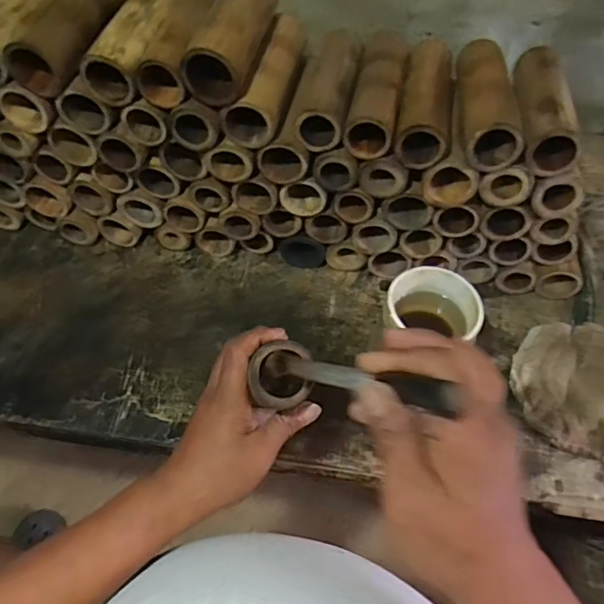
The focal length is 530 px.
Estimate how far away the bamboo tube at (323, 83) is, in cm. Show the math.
Edges: (340, 30), (311, 151)
Physical size: about 13.8 cm
Size in the image = sqrt((340 - 311)^2 + (151 - 30)^2) = 124 px
Depth = focal length * physical size / size in the image = 530 * 13.8 / 124 = 59.0 cm
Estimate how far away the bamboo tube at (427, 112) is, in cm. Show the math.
Edges: (436, 39), (417, 170)
Physical size: about 14.5 cm
Size in the image = sqrt((436 - 417)^2 + (170 - 39)^2) = 132 px
Depth = focal length * physical size / size in the image = 530 * 14.5 / 132 = 58.2 cm
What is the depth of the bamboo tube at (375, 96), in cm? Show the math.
Edges: (387, 32), (363, 160)
Physical size: about 14.3 cm
Size in the image = sqrt((387 - 363)^2 + (160 - 32)^2) = 130 px
Depth = focal length * physical size / size in the image = 530 * 14.3 / 130 = 58.3 cm
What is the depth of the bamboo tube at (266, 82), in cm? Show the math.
Edges: (303, 29), (234, 143)
Physical size: about 14.7 cm
Size in the image = sqrt((303 - 234)^2 + (143 - 29)^2) = 133 px
Depth = focal length * physical size / size in the image = 530 * 14.7 / 133 = 58.6 cm
